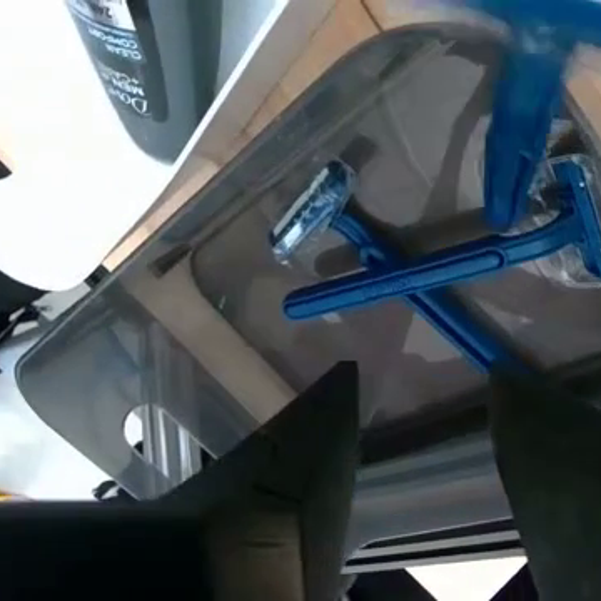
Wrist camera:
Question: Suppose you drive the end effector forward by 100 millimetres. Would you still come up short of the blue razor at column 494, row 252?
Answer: No

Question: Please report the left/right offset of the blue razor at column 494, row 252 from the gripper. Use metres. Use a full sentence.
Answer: The left-right offset of the blue razor at column 494, row 252 with respect to the end effector is 0.022 metres to the right.

